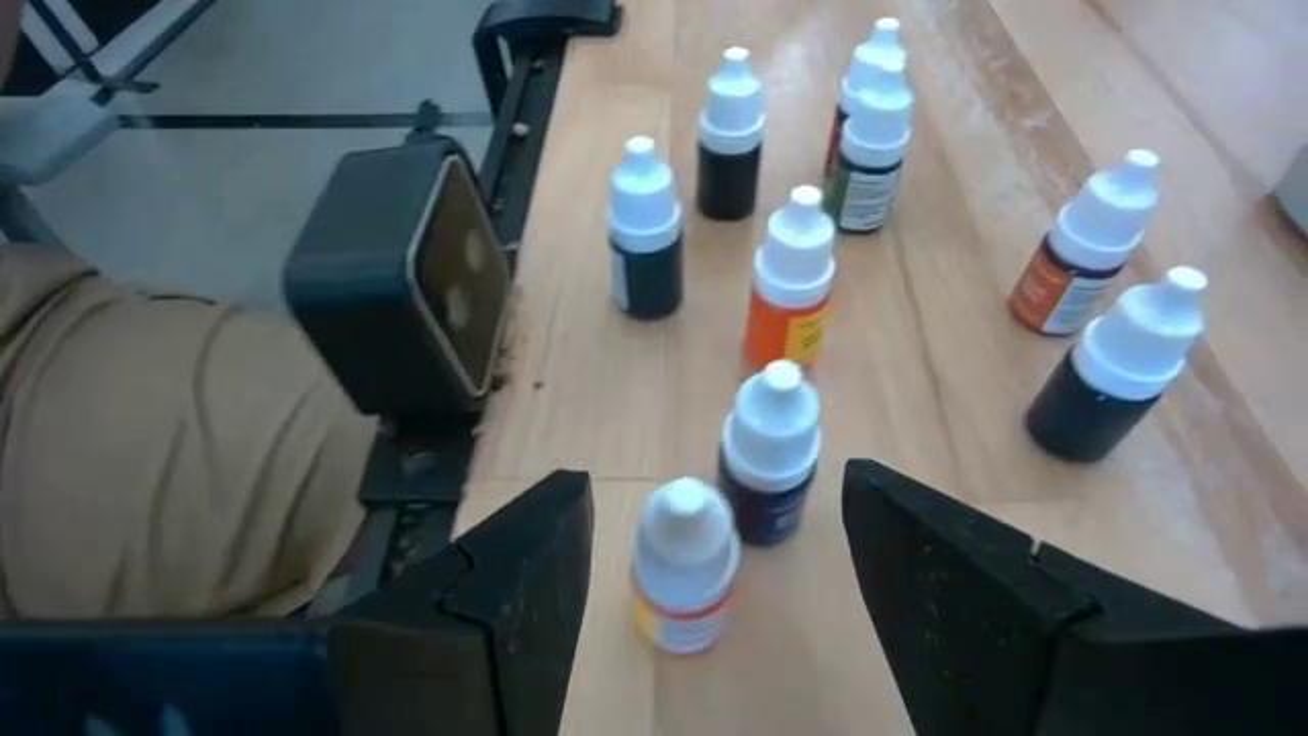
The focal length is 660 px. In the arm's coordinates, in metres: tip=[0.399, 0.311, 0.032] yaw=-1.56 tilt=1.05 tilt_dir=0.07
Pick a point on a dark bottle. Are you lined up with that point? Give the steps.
Dark bottle: pixel (773, 454)
Going straight down, the gripper lands at: (724, 574)
Offset right in the image ≈ 0.009 m
Offset up in the image ≈ 0.007 m
Image right, in the arm's axes = (cos(yaw), sin(yaw)) = (cos(-1.56), sin(-1.56)) = (0.011, -1.000)
Image up, in the arm's axes = (-sin(yaw), cos(yaw)) = (1.000, 0.011)
Move = offset right × image right + offset up × image up = 0.009 × (0.011, -1.000) + 0.007 × (1.000, 0.011) = (0.007, -0.009) m
Goal = tip + move = (0.399, 0.311) + (0.007, -0.009) = (0.406, 0.302) m
Distance to move = √(0.007² + (-0.009)²) = 0.011 m
Lined up (within 0.02 m)? 0.011 < 0.02, so yes
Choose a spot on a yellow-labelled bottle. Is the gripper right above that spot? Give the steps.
Yellow-labelled bottle: pixel (685, 567)
Going straight down, the gripper lands at: (724, 574)
Offset right in the image ≈ -0.006 m
Offset up in the image ≈ -0.014 m
Image right, in the arm's axes = (cos(yaw), sin(yaw)) = (cos(-1.56), sin(-1.56)) = (0.011, -1.000)
Image up, in the arm's axes = (-sin(yaw), cos(yaw)) = (1.000, 0.011)
Move = offset right × image right + offset up × image up = -0.006 × (0.011, -1.000) + (-0.014) × (1.000, 0.011) = (-0.014, 0.006) m
Goal = tip + move = (0.399, 0.311) + (-0.014, 0.006) = (0.385, 0.317) m
Distance to move = √((-0.014)² + 0.006²) = 0.015 m
Lined up (within 0.02 m)? 0.015 < 0.02, so yes
